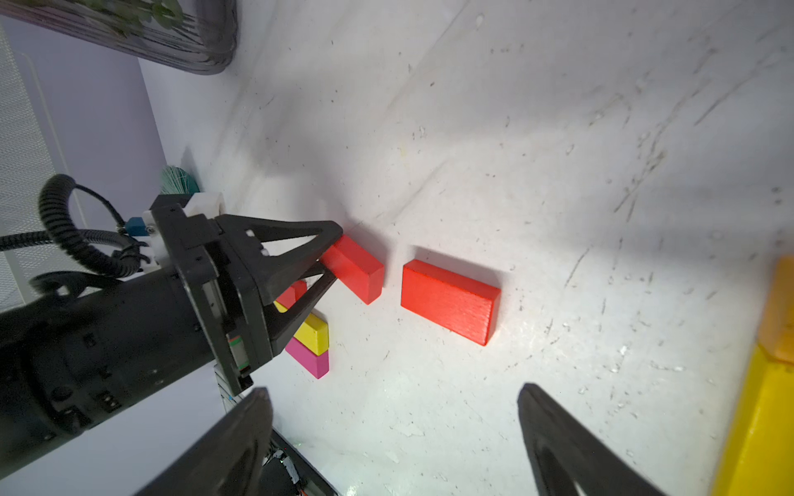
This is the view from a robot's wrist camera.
Q: Is the width of the orange-red block near <448, 294> above 0.06 m? Answer yes or no.
A: No.
Q: For this image, determine the depth of the orange-red block near <448, 294>. Round it.
A: Around 0.16 m.
Q: Measure the orange-red block near <448, 294> for me, longest side. Round it.
A: Around 0.06 m.
